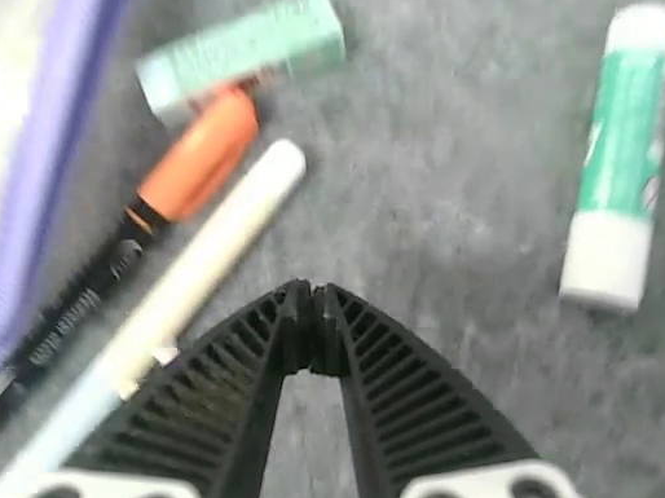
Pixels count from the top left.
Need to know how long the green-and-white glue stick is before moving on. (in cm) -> 8.5 cm.
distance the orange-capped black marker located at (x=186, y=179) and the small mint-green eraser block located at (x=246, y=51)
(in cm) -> 4.1 cm.
